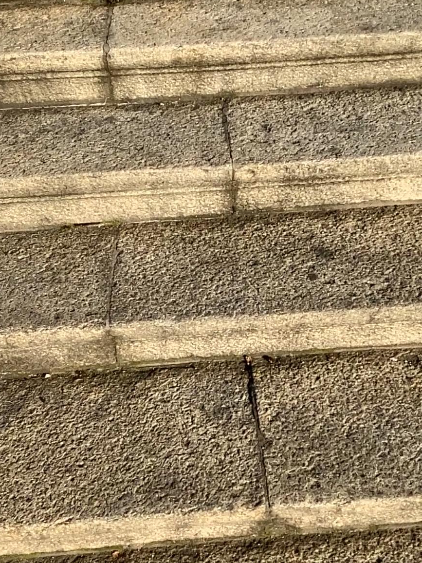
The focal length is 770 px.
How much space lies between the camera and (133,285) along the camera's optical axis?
148cm

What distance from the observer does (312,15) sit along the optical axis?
187 cm

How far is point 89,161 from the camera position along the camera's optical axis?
5.33 ft

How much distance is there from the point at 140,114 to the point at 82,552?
3.20 ft

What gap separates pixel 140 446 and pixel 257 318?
0.30 metres

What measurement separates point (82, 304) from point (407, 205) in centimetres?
72

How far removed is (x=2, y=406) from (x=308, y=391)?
570 mm

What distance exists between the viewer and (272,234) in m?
1.60

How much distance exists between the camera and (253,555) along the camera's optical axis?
1.30 m

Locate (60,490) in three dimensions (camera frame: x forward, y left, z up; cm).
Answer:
(125, 24, -34)

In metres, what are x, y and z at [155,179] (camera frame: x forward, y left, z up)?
(1.59, 0.11, 0.21)

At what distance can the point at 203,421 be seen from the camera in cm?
138

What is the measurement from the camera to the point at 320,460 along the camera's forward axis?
1289mm

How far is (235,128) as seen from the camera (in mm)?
1699

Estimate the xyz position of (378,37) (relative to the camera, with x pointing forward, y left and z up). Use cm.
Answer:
(176, -38, 55)

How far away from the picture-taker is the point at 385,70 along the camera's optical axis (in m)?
1.74
